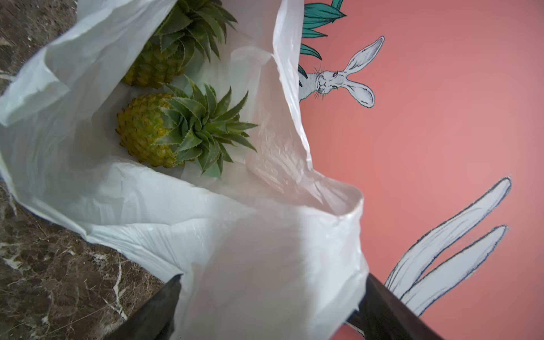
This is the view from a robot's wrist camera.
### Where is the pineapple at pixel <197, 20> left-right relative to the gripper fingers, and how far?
left by 77 mm

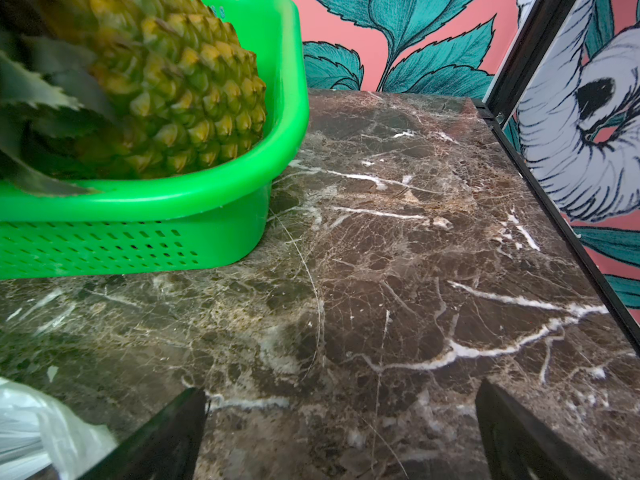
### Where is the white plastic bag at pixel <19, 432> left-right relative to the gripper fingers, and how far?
left by 135 mm

